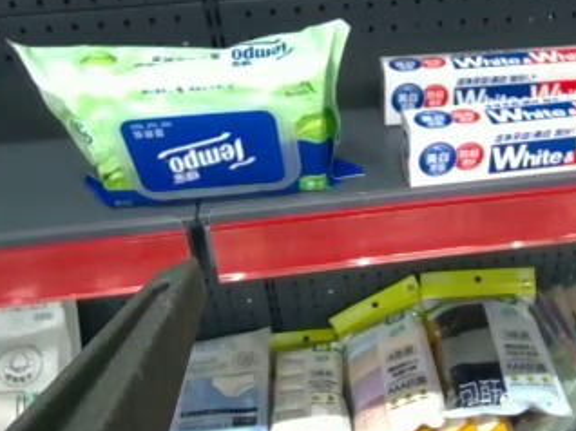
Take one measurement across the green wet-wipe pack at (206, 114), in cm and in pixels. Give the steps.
True size ≈ 16.8 cm
Endpoints: (64, 125), (335, 105)
Size in pixels = sqrt((335 - 64)^2 + (125 - 105)^2) = 272 px
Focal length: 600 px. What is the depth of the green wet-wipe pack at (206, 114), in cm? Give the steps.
Distance = focal length * true size / size in pixels = 600 * 16.8 / 272 = 37.1 cm
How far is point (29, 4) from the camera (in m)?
0.56
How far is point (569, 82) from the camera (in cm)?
47.7
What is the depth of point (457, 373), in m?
0.70
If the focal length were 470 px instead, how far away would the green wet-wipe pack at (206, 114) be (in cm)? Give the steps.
Distance = focal length * true size / size in pixels = 470 * 16.8 / 272 = 29.0 cm
